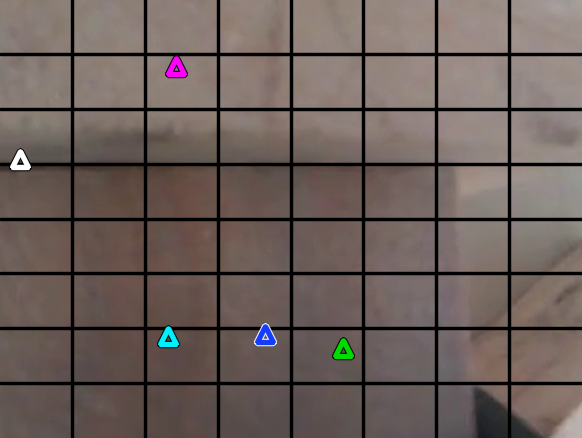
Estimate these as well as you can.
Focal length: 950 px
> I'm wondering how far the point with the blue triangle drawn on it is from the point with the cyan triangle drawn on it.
~1.0 cm
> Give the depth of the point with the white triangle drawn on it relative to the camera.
~9.3 cm
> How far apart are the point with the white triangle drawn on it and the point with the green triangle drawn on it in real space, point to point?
~3.8 cm
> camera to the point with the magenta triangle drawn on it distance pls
~8.7 cm
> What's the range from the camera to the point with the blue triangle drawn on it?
~9.8 cm
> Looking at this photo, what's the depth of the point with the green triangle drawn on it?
~9.9 cm
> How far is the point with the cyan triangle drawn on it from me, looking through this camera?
~9.6 cm
